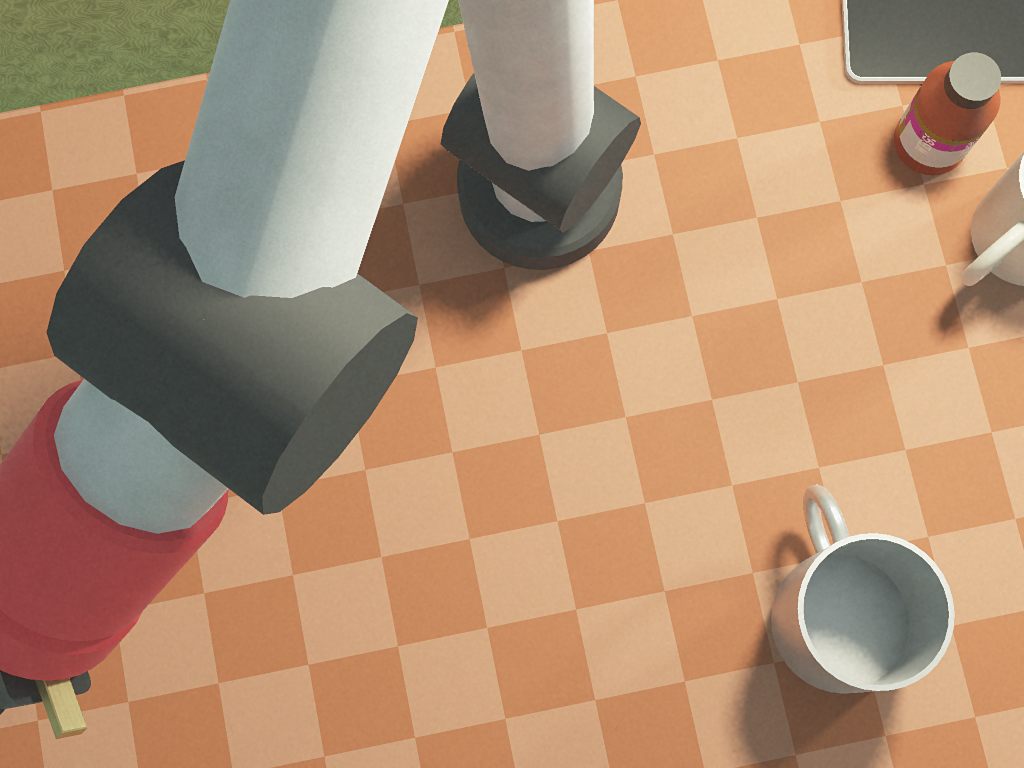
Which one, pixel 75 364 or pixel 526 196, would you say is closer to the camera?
pixel 75 364

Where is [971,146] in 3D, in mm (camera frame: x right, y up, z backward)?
(285, 147, -964)

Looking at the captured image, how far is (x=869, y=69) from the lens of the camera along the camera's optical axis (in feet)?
3.31

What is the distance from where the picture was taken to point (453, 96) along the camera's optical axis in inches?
40.01

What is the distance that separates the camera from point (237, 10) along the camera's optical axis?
1.458 ft

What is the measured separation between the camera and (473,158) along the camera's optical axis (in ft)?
2.91

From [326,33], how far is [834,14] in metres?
0.67

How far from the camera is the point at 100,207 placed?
1.00m

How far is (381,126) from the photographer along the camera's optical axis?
0.45 m

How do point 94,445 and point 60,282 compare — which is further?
point 60,282

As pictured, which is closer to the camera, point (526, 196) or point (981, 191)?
point (526, 196)

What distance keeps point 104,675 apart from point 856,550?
456 mm

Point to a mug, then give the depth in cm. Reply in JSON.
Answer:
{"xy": [1002, 226], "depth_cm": 93.7}

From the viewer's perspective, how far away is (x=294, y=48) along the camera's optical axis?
0.43 metres

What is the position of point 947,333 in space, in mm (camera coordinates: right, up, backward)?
(274, 32, -980)

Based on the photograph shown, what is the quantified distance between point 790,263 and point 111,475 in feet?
1.92

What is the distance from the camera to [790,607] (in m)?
0.88

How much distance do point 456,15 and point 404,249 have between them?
2.866ft
